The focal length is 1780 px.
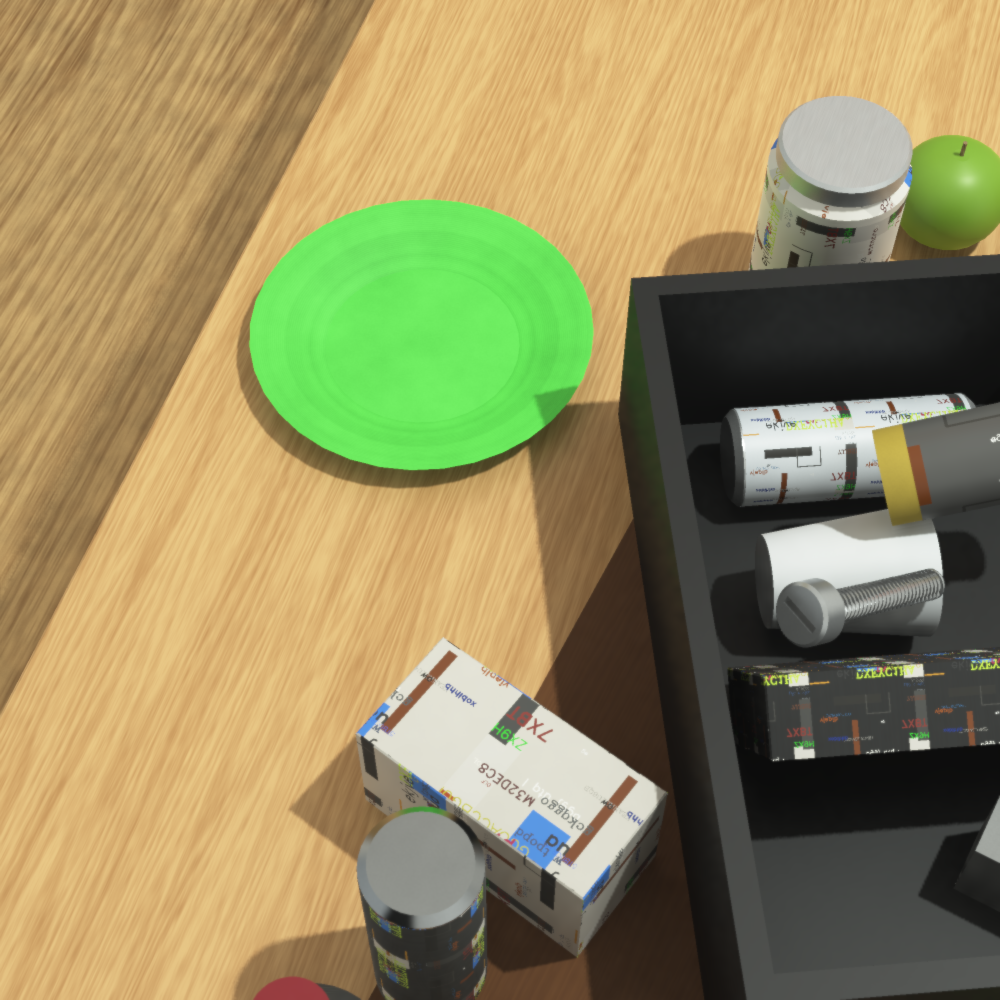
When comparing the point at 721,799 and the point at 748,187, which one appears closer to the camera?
the point at 721,799

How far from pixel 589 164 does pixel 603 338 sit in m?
0.14

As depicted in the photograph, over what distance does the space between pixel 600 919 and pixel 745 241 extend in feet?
1.47

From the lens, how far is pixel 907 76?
3.836ft

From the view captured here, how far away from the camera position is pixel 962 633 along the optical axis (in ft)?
3.08

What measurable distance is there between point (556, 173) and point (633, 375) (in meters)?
0.23

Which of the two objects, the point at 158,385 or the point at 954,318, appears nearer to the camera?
the point at 954,318

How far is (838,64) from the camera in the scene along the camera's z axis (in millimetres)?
1175

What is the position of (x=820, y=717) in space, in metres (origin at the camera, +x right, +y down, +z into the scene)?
(0.145, 0.098, 0.806)

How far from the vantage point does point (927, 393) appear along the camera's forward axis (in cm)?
100.6

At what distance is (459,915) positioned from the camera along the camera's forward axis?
72.3 cm

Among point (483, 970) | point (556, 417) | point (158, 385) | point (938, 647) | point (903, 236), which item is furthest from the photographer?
point (158, 385)

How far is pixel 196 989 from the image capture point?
0.84 metres

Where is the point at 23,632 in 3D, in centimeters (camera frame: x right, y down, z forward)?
(-51.6, 14.4, 193.0)

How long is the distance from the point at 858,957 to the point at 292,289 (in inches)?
19.49

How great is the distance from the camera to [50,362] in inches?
83.88

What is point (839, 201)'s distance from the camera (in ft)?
3.11
